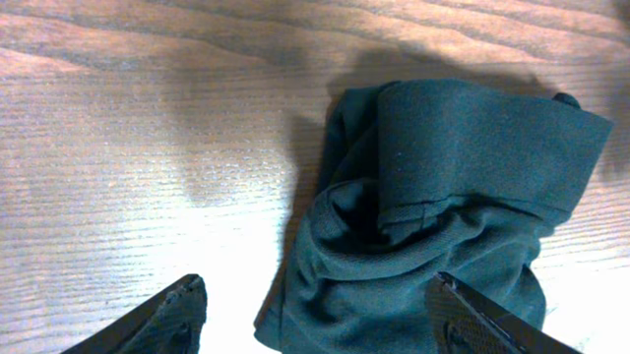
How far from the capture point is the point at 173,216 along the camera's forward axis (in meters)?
0.170

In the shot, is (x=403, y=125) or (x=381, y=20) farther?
(x=381, y=20)

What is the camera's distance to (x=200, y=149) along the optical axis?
0.557ft

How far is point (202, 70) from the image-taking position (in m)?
0.166

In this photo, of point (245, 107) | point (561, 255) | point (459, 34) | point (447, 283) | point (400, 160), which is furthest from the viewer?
point (561, 255)

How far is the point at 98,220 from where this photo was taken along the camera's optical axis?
162 millimetres

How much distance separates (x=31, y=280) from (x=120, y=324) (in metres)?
0.141

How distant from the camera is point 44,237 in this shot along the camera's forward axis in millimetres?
157

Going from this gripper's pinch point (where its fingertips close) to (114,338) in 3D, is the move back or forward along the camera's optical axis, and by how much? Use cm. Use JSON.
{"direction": "back", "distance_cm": 3.7}

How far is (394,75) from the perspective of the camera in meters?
0.191

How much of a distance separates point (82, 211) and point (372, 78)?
17.1 cm

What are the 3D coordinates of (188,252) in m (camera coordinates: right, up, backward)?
(-0.070, -0.041, -0.173)

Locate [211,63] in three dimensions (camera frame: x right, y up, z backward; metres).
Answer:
(-0.056, 0.060, -0.166)

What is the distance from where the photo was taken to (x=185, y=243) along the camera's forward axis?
6.80 inches

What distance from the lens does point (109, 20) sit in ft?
0.504

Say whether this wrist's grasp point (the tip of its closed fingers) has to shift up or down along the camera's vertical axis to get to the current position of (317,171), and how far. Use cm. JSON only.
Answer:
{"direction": "up", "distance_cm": 3.7}

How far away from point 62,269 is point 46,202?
3.5 centimetres

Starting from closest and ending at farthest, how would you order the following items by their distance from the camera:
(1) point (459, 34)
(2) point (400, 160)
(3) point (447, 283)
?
1. (3) point (447, 283)
2. (2) point (400, 160)
3. (1) point (459, 34)

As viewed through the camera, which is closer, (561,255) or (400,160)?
(400,160)

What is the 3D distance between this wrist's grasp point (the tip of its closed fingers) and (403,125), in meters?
0.093

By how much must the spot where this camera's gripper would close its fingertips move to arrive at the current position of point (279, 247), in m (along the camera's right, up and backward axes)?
(-0.021, -0.006, -0.090)

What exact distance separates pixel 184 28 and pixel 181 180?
7.8cm

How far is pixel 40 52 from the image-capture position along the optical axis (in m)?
0.149

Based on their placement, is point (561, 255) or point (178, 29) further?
point (561, 255)

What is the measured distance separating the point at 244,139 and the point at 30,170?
0.103m

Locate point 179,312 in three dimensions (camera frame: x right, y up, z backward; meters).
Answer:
(-0.035, -0.034, -0.081)

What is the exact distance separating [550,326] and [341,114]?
22.9 centimetres
